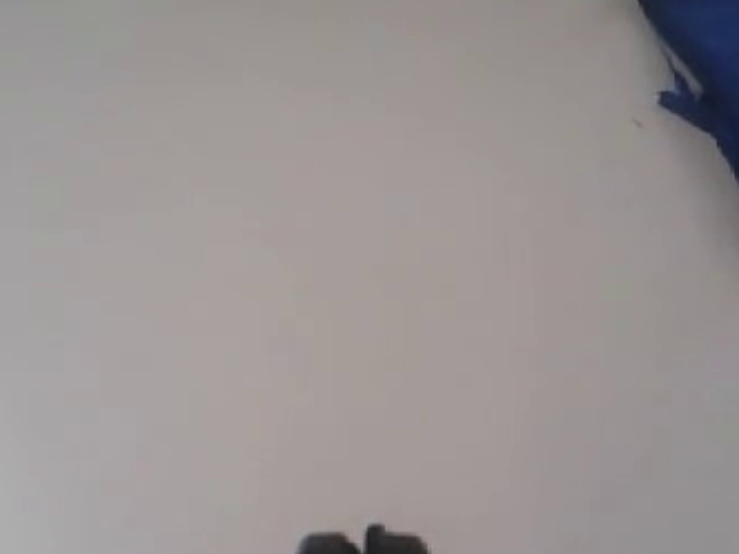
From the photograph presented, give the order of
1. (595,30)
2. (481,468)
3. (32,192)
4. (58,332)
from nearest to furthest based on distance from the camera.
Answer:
(481,468) < (58,332) < (32,192) < (595,30)

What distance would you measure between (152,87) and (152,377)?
6.64 inches

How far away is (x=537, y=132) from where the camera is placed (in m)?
0.41

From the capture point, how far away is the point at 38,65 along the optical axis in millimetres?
465

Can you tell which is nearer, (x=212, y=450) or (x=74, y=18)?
(x=212, y=450)

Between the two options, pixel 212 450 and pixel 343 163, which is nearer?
pixel 212 450

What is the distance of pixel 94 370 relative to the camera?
320 millimetres

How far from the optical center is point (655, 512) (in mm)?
270

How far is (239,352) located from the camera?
32.3 centimetres

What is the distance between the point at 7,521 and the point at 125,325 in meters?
0.08

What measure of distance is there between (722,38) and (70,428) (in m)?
0.28

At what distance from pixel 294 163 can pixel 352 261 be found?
0.204ft

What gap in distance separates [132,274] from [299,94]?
11.9cm

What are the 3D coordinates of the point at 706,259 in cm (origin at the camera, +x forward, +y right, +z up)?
(34.4, 10.5, 0.5)

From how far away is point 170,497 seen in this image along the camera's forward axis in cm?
28.2

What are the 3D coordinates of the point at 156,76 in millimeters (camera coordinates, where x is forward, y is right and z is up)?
(453, -87, 82)

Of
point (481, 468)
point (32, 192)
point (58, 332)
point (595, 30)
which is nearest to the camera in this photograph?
point (481, 468)

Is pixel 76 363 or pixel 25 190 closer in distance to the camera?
pixel 76 363

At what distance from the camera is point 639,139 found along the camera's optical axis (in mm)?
397

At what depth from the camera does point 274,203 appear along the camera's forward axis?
0.38 m

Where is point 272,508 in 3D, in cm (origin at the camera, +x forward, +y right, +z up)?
(27.7, -2.5, -5.9)

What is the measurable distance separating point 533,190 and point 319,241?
76 mm

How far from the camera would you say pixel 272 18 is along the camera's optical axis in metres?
0.49
